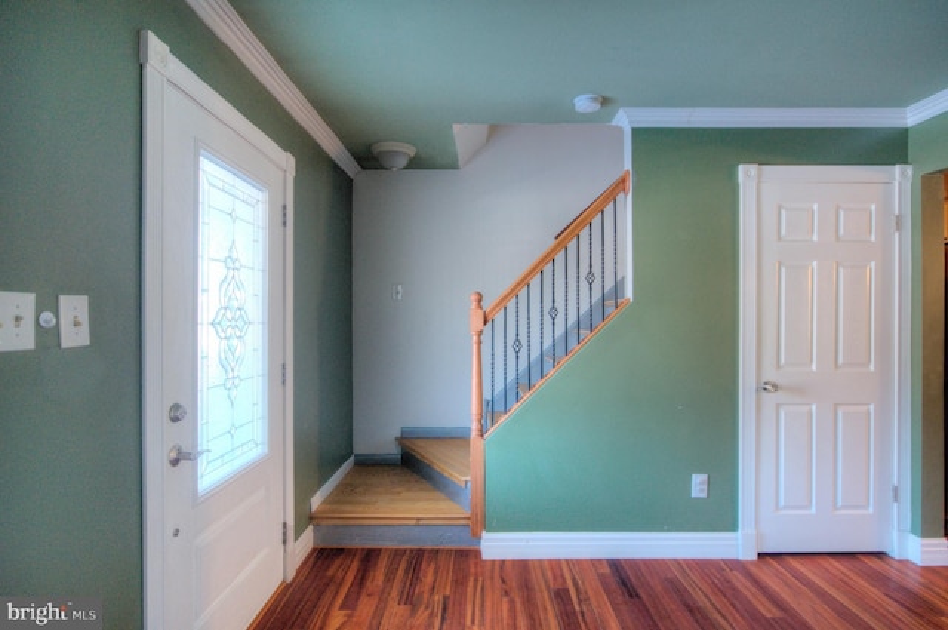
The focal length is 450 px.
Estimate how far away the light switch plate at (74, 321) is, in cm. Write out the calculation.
Edge pixels: (73, 294), (75, 347)
Actual size: about 12.9 cm
Size in pixels = sqrt((75 - 73)^2 + (347 - 294)^2) = 53 px
Depth = focal length * actual size / size in pixels = 450 * 12.9 / 53 = 109.5 cm
